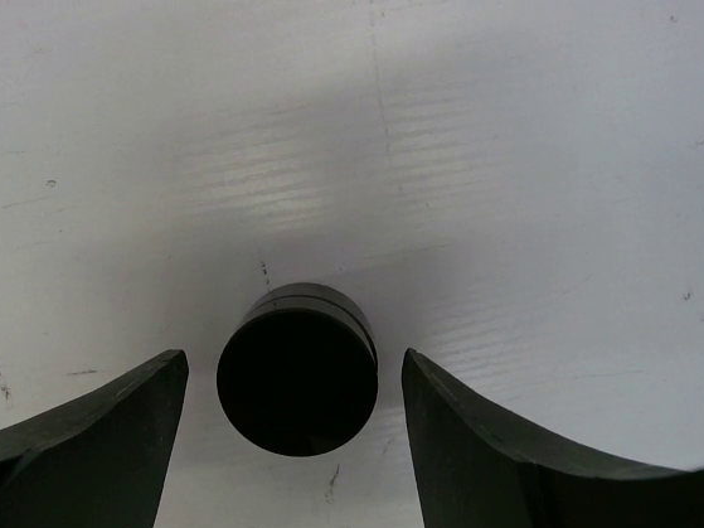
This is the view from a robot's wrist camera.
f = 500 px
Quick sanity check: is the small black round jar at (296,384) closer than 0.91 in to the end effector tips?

Yes.

